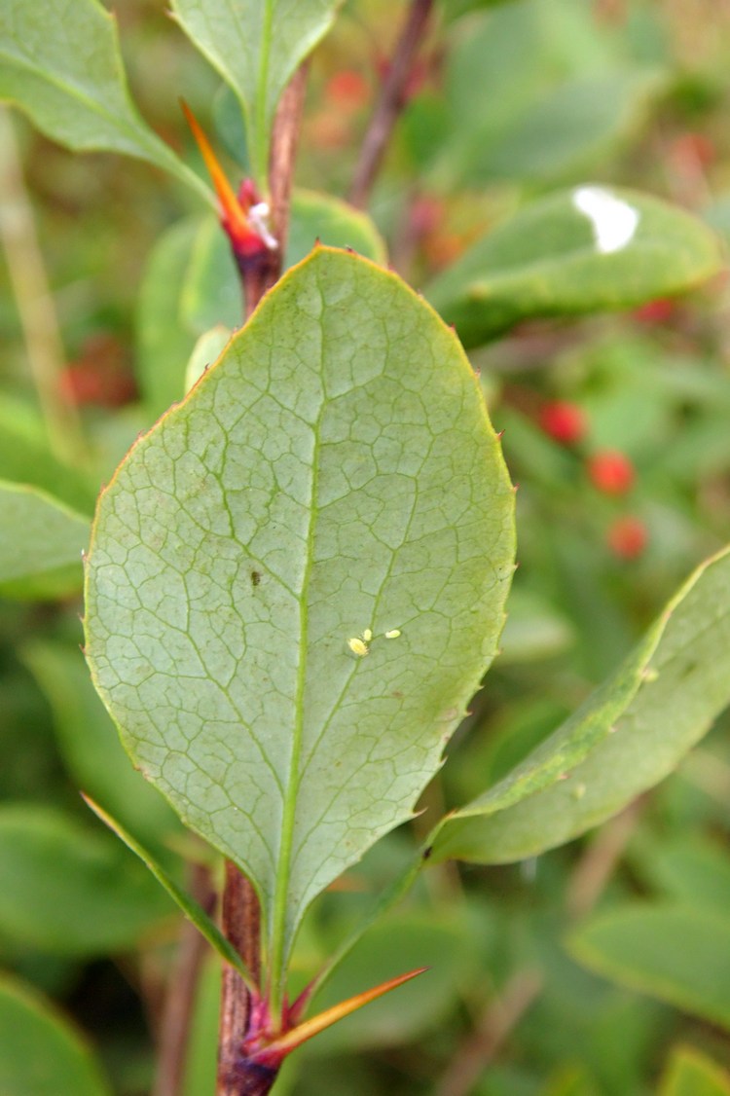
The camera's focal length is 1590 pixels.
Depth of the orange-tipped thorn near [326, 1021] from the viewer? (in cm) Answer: About 9.8 centimetres.
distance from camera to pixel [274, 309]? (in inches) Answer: About 3.5 inches.
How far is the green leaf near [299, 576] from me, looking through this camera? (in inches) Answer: About 3.7 inches.
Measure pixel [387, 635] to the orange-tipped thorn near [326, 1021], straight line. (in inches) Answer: About 1.0 inches.
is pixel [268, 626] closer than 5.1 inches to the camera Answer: Yes.
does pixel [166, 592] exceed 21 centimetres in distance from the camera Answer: No.
